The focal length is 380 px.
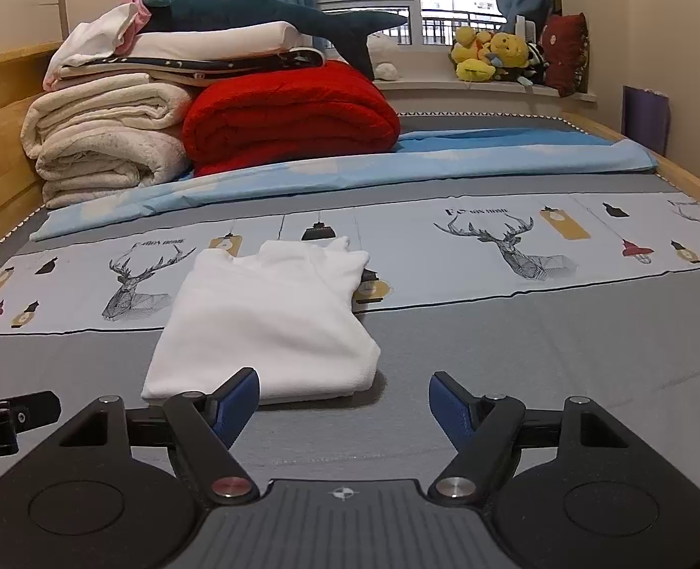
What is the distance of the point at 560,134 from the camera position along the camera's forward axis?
43.41 inches

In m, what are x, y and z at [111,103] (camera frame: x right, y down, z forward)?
(-0.690, -0.527, 0.859)

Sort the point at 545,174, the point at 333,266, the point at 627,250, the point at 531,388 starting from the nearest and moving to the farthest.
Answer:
the point at 531,388 → the point at 333,266 → the point at 627,250 → the point at 545,174

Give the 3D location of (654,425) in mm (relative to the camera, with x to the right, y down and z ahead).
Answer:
(309, 141, 274)

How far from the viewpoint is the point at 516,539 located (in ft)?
0.14

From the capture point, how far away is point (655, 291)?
0.44 metres

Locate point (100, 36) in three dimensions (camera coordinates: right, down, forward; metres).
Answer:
(-0.740, -0.743, 0.772)

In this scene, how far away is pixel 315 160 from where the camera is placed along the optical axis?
3.026 feet

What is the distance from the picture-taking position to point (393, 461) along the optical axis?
299 millimetres

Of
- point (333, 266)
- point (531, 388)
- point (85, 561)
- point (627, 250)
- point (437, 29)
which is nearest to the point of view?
point (85, 561)

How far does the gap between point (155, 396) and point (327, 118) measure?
788mm

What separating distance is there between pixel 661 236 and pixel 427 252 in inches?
19.85

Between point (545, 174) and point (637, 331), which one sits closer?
point (637, 331)

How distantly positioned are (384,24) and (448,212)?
651 millimetres

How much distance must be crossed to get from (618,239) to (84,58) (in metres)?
1.42

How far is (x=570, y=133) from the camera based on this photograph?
1107 mm

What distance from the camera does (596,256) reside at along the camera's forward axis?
1.728 ft

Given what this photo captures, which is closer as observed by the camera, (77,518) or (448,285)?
(77,518)

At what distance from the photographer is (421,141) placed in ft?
3.55

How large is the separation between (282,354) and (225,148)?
0.77 metres

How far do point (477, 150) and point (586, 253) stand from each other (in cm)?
47.4

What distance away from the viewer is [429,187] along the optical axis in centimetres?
78.8

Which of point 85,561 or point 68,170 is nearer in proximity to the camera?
point 85,561
